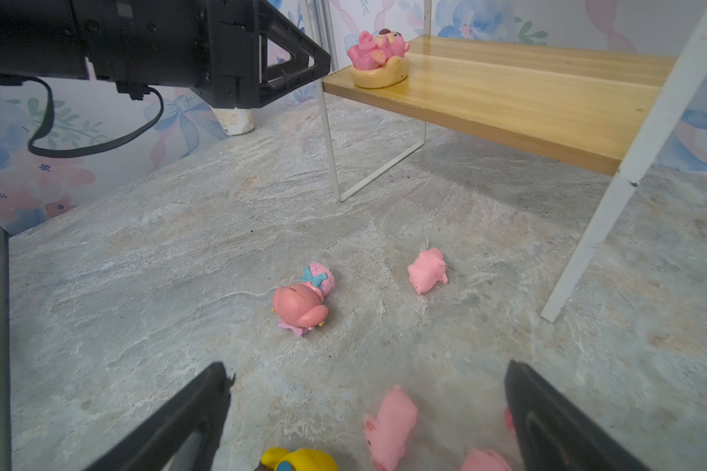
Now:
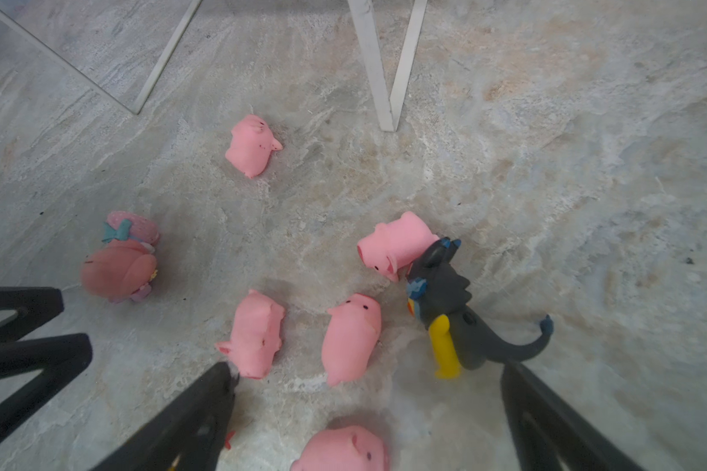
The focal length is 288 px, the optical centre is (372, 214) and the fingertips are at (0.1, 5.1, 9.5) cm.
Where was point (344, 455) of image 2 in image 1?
out of view
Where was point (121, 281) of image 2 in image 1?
[301, 315]
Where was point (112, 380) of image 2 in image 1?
[248, 387]
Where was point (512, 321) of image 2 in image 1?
out of view
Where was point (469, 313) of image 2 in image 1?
out of view
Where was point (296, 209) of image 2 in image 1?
[445, 338]
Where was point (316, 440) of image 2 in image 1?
out of view
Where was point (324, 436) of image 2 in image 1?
out of view
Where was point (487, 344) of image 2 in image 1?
out of view
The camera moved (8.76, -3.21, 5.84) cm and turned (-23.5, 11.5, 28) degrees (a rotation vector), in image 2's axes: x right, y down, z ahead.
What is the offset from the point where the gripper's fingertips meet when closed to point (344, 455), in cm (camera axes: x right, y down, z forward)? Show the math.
Match in image 1: out of view, so can't triangulate
Estimated depth ≈ 14.5 cm
Right of the camera ≈ -1.4 cm
Down from the camera ≈ 11.3 cm
Offset = (right, down, depth) − fingertips = (-1.4, 11.3, 14.5) − (0.1, 5.1, 9.5) = (-1.5, 6.2, 5.0) cm
Would the fingertips close on that exact spot? no
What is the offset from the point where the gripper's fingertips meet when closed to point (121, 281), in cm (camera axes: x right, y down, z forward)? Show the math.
Match in image 1: (301, 315)
Lens distortion: small
With the camera's turn undone = (301, 315) rotated by (23.5, -11.5, -28) degrees = (274, 234)
Shift in x = 274 − 121 = 153 px
Pixels from centre = 274 − 372 = -98 px
Depth = (focal length × move right − pixels from centre × move ahead) / shift = (288 × 8.76 − (-98) × 5.84) / 153 = (2522.88 − (-572.32)) / 153 = 3095.2 / 153 = 20.2 cm
Right of the camera ≈ -17.6 cm
Down from the camera ≈ 4.4 cm
Offset = (right, down, depth) − fingertips = (-17.6, 4.4, 20.2) − (0.1, 5.1, 9.5) = (-17.7, -0.7, 10.7) cm
Would the fingertips close on that exact spot? no
